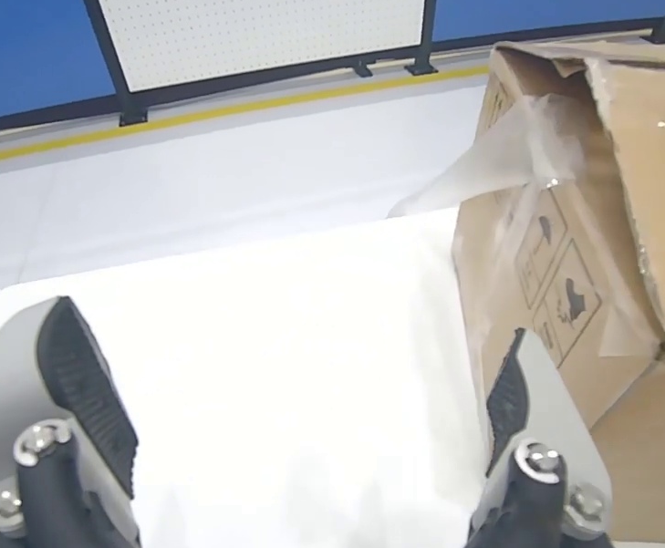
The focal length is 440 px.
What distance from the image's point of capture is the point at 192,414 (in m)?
0.281

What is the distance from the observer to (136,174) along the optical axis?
5.745 feet

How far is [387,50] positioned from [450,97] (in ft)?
1.378

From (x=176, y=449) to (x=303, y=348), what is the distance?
0.112 metres

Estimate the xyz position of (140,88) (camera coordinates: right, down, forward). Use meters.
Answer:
(-0.903, -0.879, 2.038)

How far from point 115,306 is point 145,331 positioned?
0.043 metres

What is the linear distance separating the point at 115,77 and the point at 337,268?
207.7cm

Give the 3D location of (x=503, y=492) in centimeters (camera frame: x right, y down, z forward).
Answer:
(3.3, 4.2, 8.2)

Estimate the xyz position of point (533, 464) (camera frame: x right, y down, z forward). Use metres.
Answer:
(0.039, 0.037, 0.084)

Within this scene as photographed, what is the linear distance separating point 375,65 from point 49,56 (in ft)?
5.133

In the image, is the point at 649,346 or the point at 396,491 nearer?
the point at 649,346

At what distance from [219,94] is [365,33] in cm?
77.0

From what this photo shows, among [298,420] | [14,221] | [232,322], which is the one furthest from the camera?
[14,221]

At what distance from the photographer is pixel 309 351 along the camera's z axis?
1.039 feet

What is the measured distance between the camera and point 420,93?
2.198 metres

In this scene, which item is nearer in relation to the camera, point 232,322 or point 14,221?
point 232,322

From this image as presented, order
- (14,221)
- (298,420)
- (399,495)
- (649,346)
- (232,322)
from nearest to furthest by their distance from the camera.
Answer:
(649,346) < (399,495) < (298,420) < (232,322) < (14,221)

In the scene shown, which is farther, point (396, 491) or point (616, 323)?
point (396, 491)

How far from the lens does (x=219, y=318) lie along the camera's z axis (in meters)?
0.340

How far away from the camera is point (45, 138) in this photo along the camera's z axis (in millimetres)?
2006

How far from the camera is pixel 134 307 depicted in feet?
1.149

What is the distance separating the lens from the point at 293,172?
5.686 ft

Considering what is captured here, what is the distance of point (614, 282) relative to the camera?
5.30 inches
